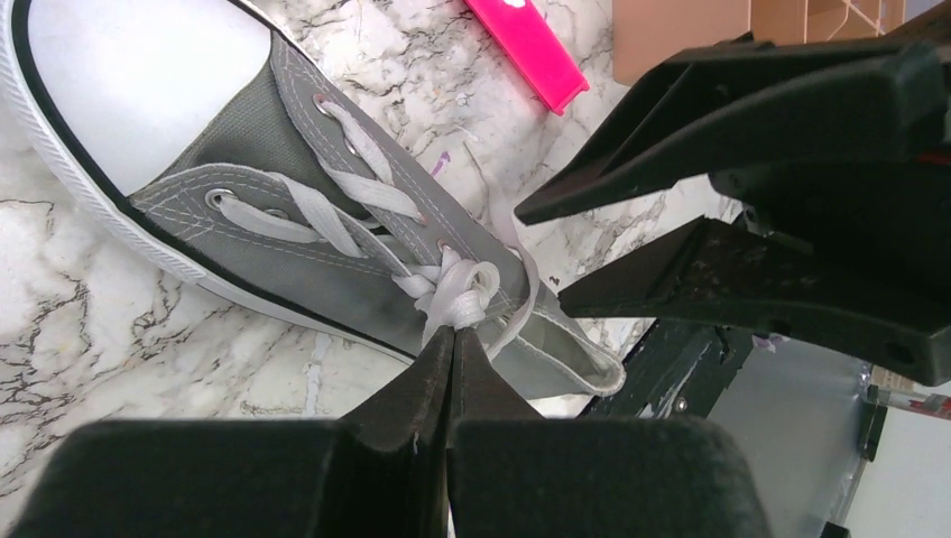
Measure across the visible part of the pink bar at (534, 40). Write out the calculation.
Actual span: about 2.5 cm
Edge pixels: (511, 59), (549, 29)
Span in pixels = sqrt((549 - 511)^2 + (59 - 29)^2) = 48 px
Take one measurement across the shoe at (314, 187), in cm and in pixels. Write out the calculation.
Actual span: about 8.2 cm
Edge pixels: (228, 297), (369, 118)
Span in pixels = sqrt((369 - 228)^2 + (297 - 118)^2) = 228 px
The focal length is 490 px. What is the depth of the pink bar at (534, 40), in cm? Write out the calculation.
Depth = focal length * actual span / span in pixels = 490 * 2.5 / 48 = 25.5 cm
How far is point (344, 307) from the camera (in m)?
0.191
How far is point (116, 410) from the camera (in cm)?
17.0
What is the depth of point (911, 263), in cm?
12.7
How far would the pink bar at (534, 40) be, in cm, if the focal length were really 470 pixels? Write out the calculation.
Depth = focal length * actual span / span in pixels = 470 * 2.5 / 48 = 24.5 cm
